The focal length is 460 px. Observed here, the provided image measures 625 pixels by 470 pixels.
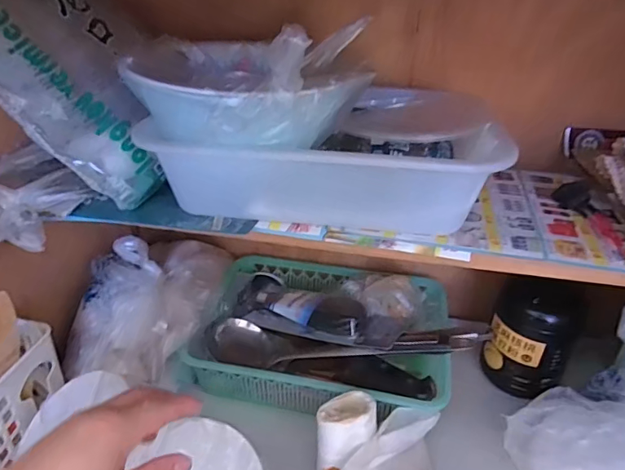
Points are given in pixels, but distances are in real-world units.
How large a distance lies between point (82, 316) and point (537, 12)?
64.9 cm

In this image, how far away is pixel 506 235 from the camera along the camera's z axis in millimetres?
418

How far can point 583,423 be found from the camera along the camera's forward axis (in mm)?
473

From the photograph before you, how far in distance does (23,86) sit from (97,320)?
292 millimetres

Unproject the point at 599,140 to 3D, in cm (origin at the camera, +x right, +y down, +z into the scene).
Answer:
(35.2, -11.6, 57.0)

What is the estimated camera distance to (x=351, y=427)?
0.46 m

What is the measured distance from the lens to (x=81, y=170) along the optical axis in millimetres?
425

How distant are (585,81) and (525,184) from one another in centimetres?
15.6

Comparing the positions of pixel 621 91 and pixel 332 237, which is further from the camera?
pixel 621 91

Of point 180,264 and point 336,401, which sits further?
point 180,264

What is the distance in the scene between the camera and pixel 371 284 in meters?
0.66

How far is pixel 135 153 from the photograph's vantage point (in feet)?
1.45

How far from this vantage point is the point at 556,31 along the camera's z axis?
0.53m

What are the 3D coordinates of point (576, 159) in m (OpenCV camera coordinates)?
(0.322, -0.092, 0.566)

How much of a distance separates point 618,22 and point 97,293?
0.69 meters

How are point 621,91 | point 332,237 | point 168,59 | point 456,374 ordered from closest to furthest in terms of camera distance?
point 332,237
point 168,59
point 621,91
point 456,374

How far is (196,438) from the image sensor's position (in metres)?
0.40

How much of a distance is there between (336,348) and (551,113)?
0.40 meters

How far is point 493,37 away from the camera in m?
0.54

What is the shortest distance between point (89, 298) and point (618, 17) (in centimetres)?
70.4

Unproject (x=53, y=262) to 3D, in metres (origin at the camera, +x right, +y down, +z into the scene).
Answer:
(-0.332, 0.035, 0.590)

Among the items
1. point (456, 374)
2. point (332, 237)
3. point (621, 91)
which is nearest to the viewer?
point (332, 237)
